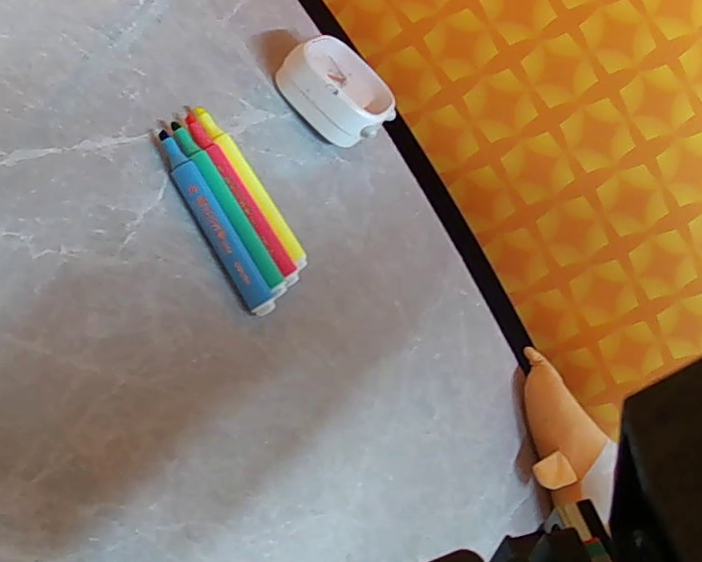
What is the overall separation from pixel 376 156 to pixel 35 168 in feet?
1.155

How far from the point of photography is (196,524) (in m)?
0.295

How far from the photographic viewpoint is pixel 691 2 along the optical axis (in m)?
0.554

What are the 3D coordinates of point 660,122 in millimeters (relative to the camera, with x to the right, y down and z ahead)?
(316, -159, 611)

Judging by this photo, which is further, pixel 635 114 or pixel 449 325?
pixel 635 114

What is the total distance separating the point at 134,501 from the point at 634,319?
0.580 meters

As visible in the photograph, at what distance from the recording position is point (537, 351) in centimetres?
68.5

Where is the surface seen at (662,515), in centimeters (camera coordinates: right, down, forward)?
(3.8, 2.7, 7.1)

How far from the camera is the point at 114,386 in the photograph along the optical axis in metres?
0.292

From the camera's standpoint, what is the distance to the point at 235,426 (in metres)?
0.340

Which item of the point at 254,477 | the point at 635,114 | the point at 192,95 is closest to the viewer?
the point at 254,477

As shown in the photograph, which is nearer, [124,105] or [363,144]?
[124,105]

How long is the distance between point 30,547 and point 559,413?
490mm

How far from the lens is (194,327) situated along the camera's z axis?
34.7cm

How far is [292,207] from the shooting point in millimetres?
464

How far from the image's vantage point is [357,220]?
526 mm

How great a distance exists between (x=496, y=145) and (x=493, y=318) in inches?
7.14

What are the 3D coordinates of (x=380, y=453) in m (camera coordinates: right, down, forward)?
(0.021, 0.110, 0.426)

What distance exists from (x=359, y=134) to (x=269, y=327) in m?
0.199

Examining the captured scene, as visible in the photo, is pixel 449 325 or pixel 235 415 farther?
pixel 449 325

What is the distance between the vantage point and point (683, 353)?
2.206ft

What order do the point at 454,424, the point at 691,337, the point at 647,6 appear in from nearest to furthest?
the point at 454,424, the point at 647,6, the point at 691,337

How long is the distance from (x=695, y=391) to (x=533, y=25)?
631 mm
